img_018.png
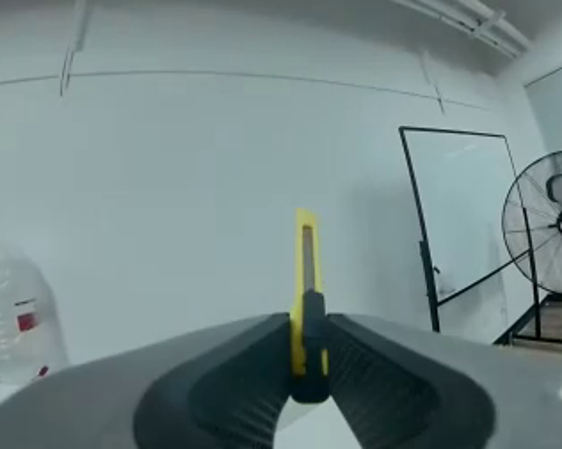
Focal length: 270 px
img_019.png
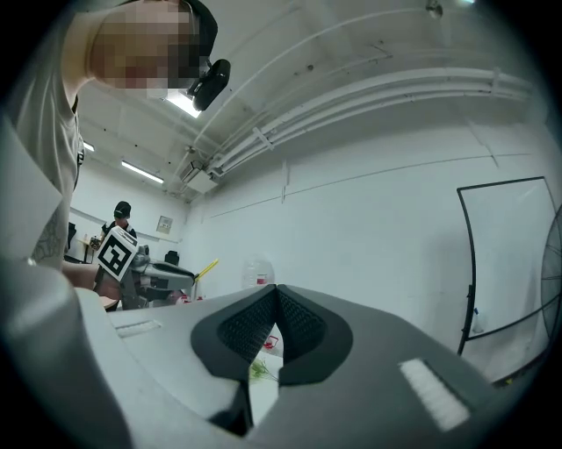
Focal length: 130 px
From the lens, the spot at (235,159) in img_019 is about 72.9 inches away.
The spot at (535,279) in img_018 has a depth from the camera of 44.0 inches.
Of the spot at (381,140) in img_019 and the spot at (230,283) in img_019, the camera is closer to the spot at (381,140) in img_019.
